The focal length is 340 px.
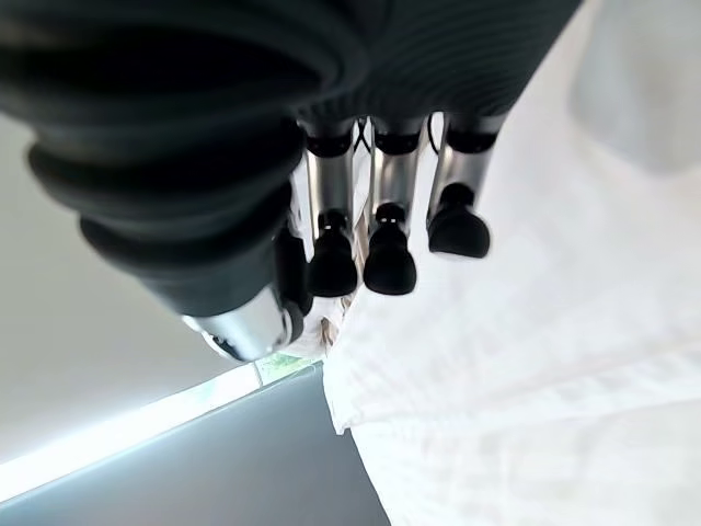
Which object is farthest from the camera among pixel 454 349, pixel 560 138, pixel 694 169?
pixel 454 349

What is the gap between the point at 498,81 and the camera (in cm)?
7.8

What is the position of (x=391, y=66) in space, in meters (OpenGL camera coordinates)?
(0.012, 0.042, -0.069)

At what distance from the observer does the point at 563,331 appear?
24.4 centimetres

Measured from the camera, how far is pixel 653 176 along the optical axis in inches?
6.97

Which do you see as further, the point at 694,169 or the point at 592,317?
the point at 592,317

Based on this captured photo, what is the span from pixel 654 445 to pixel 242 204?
0.273 m

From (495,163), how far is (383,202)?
0.154 metres

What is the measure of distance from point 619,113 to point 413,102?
0.567 ft

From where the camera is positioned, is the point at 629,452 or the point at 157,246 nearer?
the point at 157,246

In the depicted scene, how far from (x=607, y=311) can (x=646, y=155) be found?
0.299ft

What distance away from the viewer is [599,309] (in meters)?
0.217

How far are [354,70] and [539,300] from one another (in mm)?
248

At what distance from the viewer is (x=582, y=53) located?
0.622 ft

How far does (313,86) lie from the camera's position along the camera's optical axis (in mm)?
61

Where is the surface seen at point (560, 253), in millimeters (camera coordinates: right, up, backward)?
(151, 17, -231)

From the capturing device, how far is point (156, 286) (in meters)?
0.075

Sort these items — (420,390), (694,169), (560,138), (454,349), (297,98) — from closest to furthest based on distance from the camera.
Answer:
(297,98), (694,169), (560,138), (454,349), (420,390)

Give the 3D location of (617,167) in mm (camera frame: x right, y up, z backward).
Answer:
(156, 62, -190)

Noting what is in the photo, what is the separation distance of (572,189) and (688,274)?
74mm

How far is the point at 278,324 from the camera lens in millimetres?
127

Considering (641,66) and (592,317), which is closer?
(641,66)

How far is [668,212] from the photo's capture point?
0.574 feet
